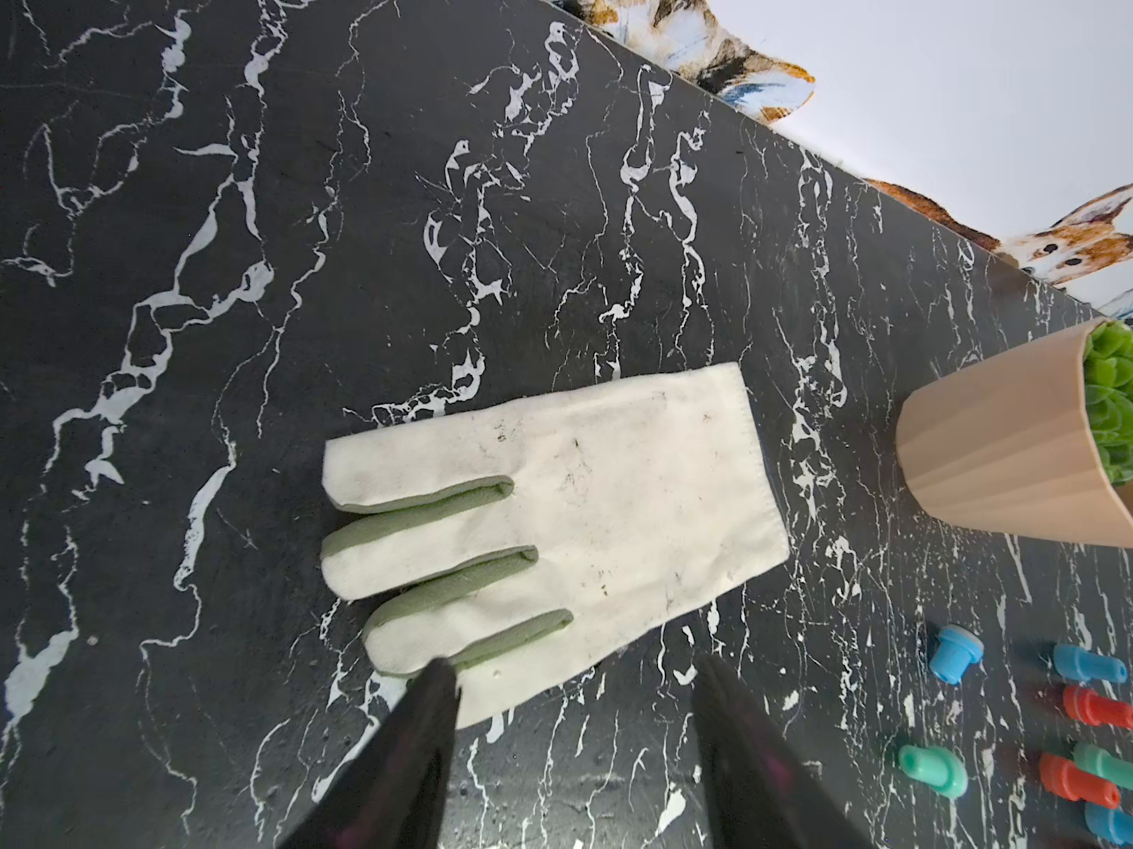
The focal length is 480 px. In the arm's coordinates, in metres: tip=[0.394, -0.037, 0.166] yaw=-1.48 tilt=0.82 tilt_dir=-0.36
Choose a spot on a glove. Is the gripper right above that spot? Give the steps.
Glove: at (569, 517)
Going straight down, the gripper lands at: (454, 605)
Offset right in the image ~ 0.058 m
Offset up in the image ~ 0.039 m
Image right, in the arm's axes = (cos(yaw), sin(yaw)) = (cos(-1.48), sin(-1.48)) = (0.091, -0.996)
Image up, in the arm's axes = (-sin(yaw), cos(yaw)) = (0.996, 0.091)
Move = offset right * image right + offset up * image up = 0.058 * (0.091, -0.996) + 0.039 * (0.996, 0.091) = (0.044, -0.054) m
Goal = tip + move = (0.394, -0.037) + (0.044, -0.054) = (0.438, -0.091) m
Distance to move = sqrt(0.044**2 + (-0.054)**2) = 0.070 m
Lined up (within 0.02 m)? 0.070 >= 0.02, so no
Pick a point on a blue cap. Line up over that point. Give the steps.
Blue cap: at (961, 647)
Going straight down, the gripper lands at: (454, 605)
Offset right in the image ~ 0.361 m
Offset up in the image ~ -0.044 m
Image right, in the arm's axes = (cos(yaw), sin(yaw)) = (cos(-1.48), sin(-1.48)) = (0.091, -0.996)
Image up, in the arm's axes = (-sin(yaw), cos(yaw)) = (0.996, 0.091)
Move = offset right * image right + offset up * image up = 0.361 * (0.091, -0.996) + (-0.044) * (0.996, 0.091) = (-0.011, -0.364) m
Goal = tip + move = (0.394, -0.037) + (-0.011, -0.364) = (0.383, -0.401) m
Distance to move = sqrt((-0.011)**2 + (-0.364)**2) = 0.364 m
Lined up already (within 0.02 m)? 0.364 >= 0.02, so no
